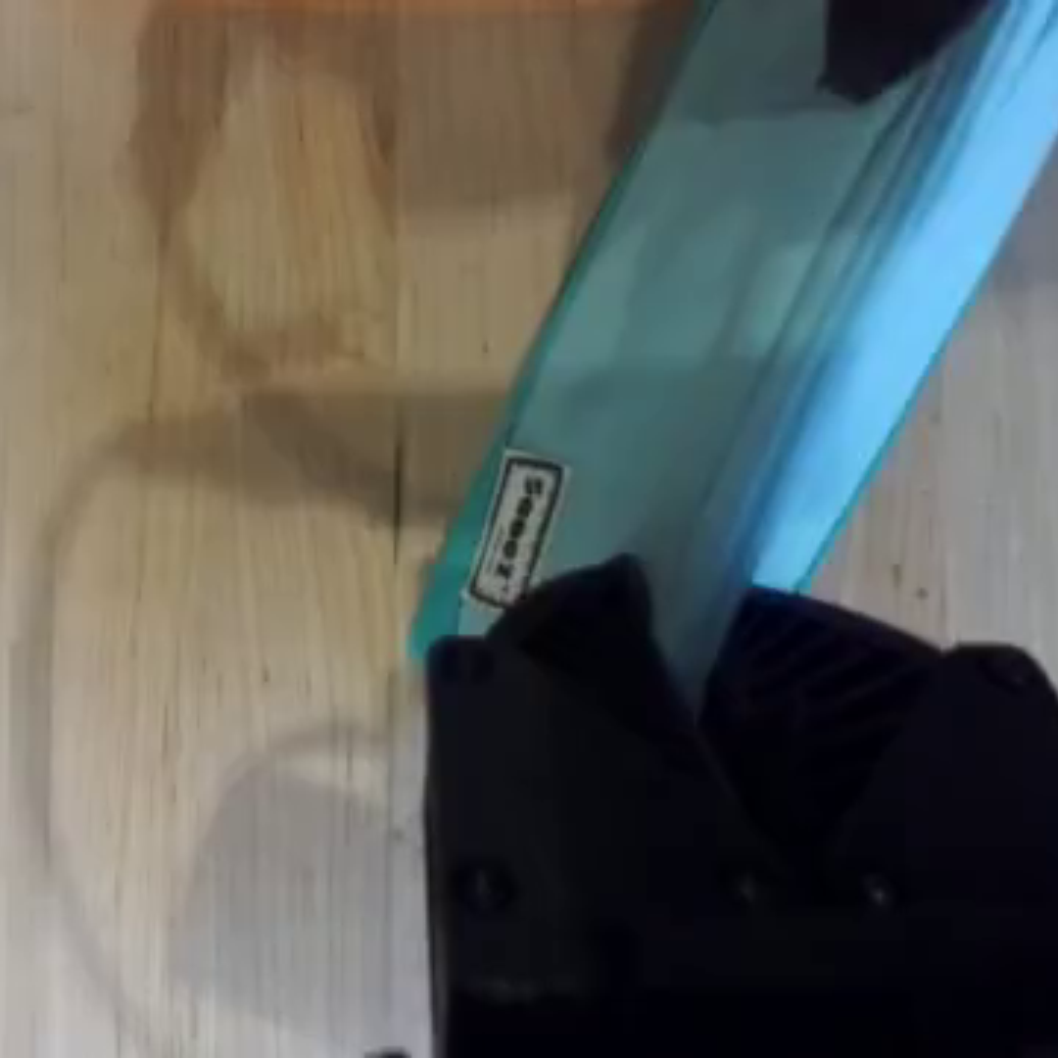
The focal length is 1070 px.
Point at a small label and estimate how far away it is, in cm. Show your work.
Location: (533, 483)
Edges: (497, 607), (537, 460)
Size in pixels = √((537 - 497)² + (607 - 460)²) = 152 px
Actual size ≈ 3.2 cm
Distance from the camera = focal length · actual size / size in pixels = 1070 · 3.2 / 152 = 22.5 cm
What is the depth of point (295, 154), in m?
0.284
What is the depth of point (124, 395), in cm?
28.6
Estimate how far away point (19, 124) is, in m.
0.291
